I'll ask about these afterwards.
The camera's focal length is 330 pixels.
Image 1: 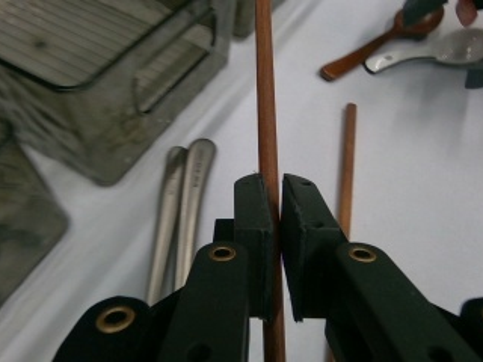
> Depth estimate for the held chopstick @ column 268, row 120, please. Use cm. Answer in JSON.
{"result_cm": 11.6}
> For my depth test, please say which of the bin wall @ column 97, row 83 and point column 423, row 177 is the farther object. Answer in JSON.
{"result": "point column 423, row 177"}
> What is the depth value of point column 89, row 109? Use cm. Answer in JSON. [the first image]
{"result_cm": 14.7}
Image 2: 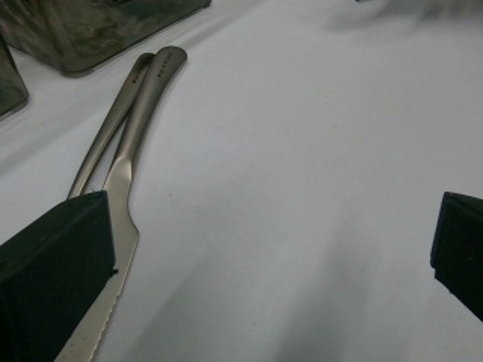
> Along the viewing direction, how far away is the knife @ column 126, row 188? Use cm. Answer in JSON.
{"result_cm": 15.0}
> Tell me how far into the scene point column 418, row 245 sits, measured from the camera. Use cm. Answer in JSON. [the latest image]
{"result_cm": 14.8}
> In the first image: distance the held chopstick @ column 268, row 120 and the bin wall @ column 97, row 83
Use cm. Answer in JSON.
{"result_cm": 7.7}
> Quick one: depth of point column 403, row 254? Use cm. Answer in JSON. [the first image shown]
{"result_cm": 19.8}
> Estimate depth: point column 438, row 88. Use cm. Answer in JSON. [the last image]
{"result_cm": 23.4}
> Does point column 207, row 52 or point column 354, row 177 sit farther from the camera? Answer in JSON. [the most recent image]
{"result": "point column 207, row 52"}
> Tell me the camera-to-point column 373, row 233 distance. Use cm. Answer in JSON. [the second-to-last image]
{"result_cm": 20.3}
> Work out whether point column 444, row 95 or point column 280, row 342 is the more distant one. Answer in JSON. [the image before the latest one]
{"result": "point column 444, row 95"}
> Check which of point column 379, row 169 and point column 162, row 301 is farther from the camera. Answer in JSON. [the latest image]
{"result": "point column 379, row 169"}
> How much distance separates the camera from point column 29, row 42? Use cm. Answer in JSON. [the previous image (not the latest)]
{"result_cm": 25.5}
